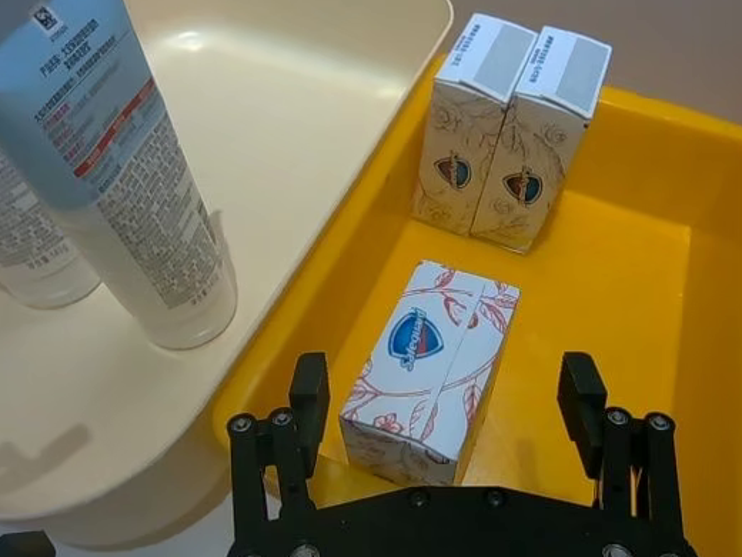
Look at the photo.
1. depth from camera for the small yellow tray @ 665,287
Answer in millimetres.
309 mm
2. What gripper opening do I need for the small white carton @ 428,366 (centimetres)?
3.5 cm
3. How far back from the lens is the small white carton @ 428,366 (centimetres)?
16.2 cm
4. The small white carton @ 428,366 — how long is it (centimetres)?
6.9 cm
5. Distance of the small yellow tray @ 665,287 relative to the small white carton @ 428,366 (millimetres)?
200 mm
